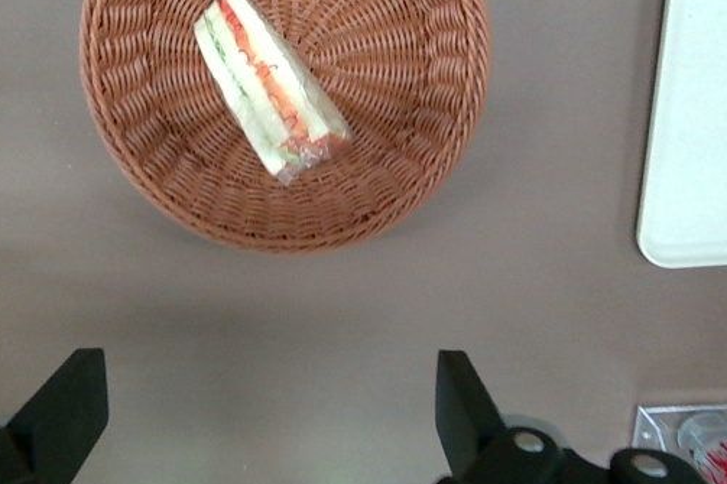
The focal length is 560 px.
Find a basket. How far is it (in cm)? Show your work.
Position in the image: (140, 41)
Edges: (80, 45), (489, 45)
Apparent size = 489 − 80 = 409 px
Real size ≈ 28.8 cm
Depth = focal length × real size ÷ apparent size = 560 × 28.8 ÷ 409 = 39.4 cm
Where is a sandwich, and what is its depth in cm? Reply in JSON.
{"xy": [270, 84], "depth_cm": 36.0}
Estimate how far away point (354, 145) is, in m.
0.456
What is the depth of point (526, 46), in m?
0.449
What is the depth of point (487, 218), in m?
0.495
